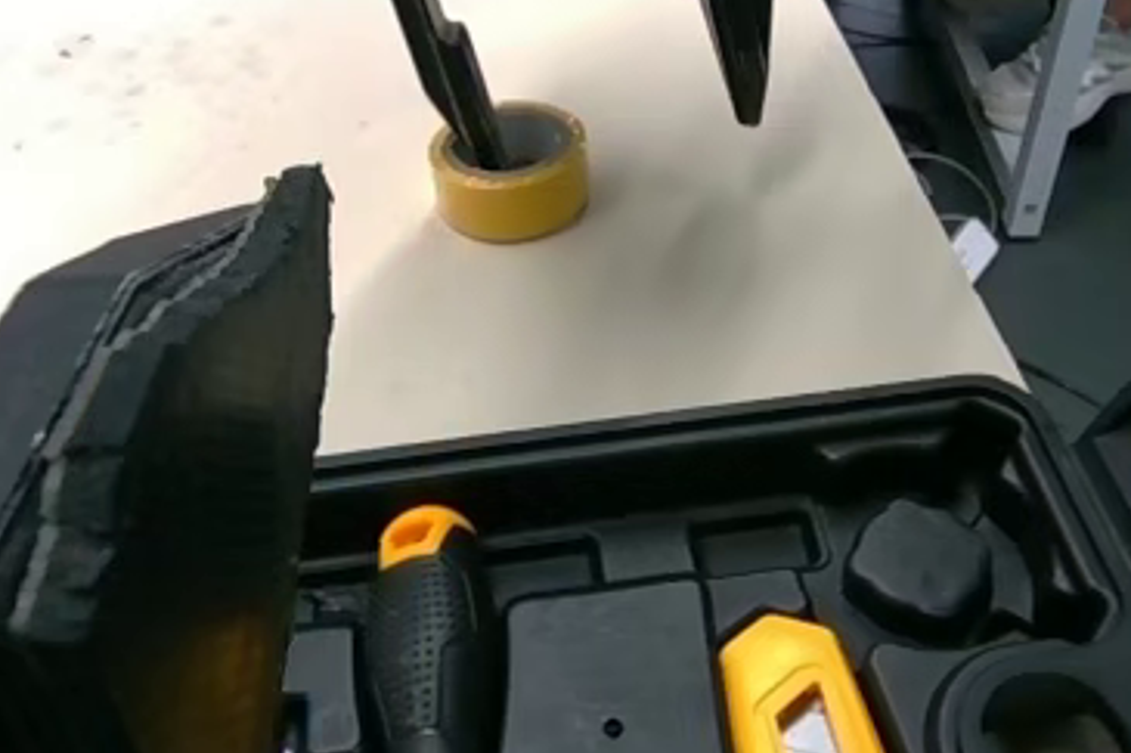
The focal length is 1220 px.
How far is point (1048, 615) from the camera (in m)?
0.257
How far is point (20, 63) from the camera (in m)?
0.492
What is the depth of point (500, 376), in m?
0.332
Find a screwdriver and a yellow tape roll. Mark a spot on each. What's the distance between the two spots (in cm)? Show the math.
Screwdriver: at (432, 652), depth ≈ 23.8 cm
Yellow tape roll: at (528, 202), depth ≈ 37.4 cm
Difference across the image ≈ 10.3 cm
Depth difference = 37.4 - 23.8 = 13.6 cm
Straight-line distance = sqrt(difference across the image^2 + depth difference^2) = sqrt(10.3^2 + 13.6^2) = 17.1 cm
